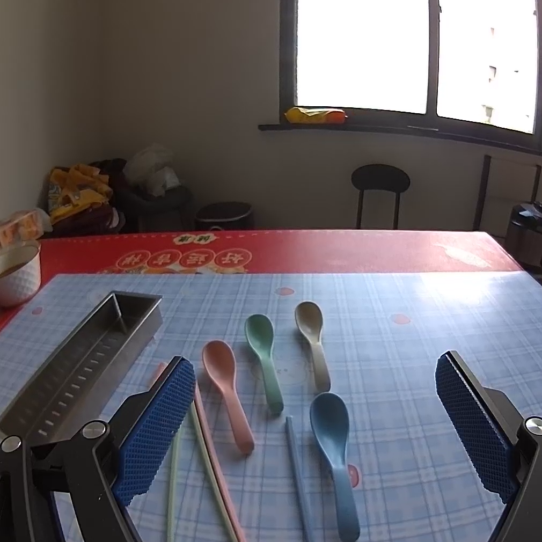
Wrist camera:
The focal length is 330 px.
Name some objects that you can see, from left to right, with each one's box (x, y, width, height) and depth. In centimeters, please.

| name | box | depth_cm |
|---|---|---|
| pink spoon | [202, 340, 53, 115] | 36.2 |
| green spoon | [245, 314, 39, 102] | 41.2 |
| beige spoon | [295, 301, 36, 91] | 43.7 |
| black chair | [351, 164, 60, 65] | 131.7 |

